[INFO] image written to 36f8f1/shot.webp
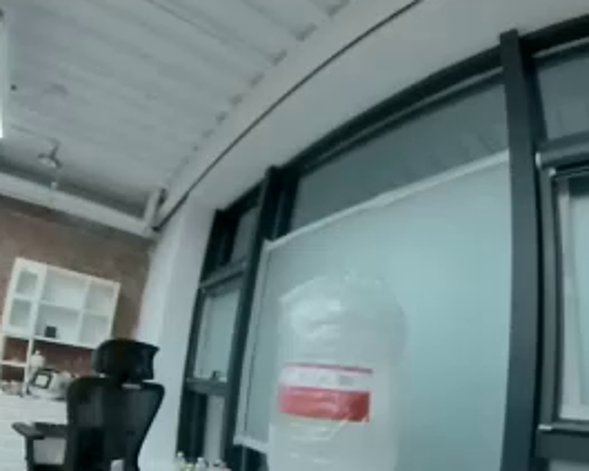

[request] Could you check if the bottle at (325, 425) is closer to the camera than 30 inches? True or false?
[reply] true
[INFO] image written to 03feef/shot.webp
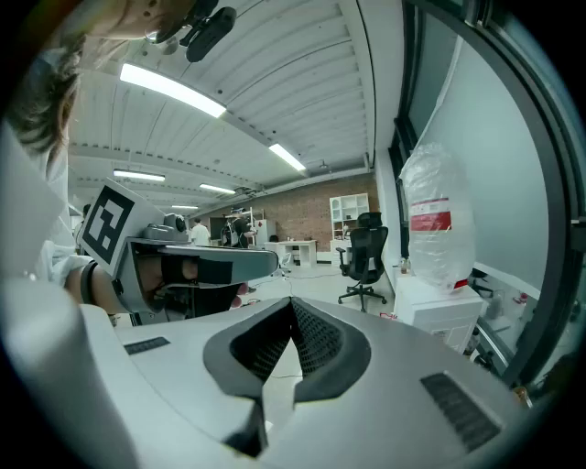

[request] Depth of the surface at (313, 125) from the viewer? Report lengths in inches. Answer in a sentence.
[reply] The range from the camera to the surface at (313, 125) is 83.1 inches.
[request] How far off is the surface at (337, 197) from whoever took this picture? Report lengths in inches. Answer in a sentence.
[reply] The surface at (337, 197) has a depth from the camera of 146.6 inches.
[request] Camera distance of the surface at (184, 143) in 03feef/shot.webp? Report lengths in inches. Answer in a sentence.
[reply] The surface at (184, 143) in 03feef/shot.webp is at a depth of 78.7 inches.
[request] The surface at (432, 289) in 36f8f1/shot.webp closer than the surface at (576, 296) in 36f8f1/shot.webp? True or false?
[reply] false
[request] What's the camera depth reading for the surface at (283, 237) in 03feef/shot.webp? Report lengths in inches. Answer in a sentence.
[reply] From the lens, the surface at (283, 237) in 03feef/shot.webp is about 188.2 inches away.
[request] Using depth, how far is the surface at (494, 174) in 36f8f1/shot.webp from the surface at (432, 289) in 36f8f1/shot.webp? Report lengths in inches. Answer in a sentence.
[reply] The actual distance between the surface at (494, 174) in 36f8f1/shot.webp and the surface at (432, 289) in 36f8f1/shot.webp is close to 18.9 inches.
